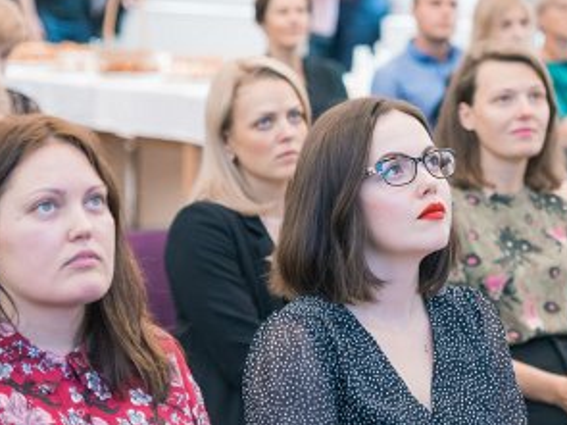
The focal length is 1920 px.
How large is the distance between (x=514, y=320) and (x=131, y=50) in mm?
5633

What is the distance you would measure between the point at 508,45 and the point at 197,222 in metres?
0.89

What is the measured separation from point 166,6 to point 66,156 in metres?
10.5

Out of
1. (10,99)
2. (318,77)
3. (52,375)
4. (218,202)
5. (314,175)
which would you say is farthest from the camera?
(318,77)

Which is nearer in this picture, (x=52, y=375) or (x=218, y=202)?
(x=52, y=375)

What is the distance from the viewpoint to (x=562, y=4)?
6952mm

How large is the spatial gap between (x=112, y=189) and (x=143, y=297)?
5.7 inches

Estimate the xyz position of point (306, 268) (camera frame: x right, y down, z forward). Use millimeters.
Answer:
(33, 80, 2751)

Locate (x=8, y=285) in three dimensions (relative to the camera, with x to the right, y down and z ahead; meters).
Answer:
(-0.34, 0.09, 2.37)

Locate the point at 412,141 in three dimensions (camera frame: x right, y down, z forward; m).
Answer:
(0.19, -0.10, 2.78)

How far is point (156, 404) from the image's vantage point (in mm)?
2416

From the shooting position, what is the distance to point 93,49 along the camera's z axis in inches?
373

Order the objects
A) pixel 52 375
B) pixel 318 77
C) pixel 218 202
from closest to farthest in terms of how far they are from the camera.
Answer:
pixel 52 375, pixel 218 202, pixel 318 77

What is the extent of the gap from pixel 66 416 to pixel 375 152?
26.8 inches

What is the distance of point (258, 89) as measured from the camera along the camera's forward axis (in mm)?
3665

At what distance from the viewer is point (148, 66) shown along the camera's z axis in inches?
348

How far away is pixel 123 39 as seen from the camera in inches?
503

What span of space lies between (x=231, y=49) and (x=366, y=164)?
377 inches

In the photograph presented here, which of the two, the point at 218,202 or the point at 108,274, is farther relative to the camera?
the point at 218,202

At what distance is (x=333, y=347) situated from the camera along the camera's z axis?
2.67m

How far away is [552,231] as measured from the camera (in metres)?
3.87

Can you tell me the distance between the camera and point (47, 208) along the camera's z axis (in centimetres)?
238

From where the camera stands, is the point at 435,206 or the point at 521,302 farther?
the point at 521,302
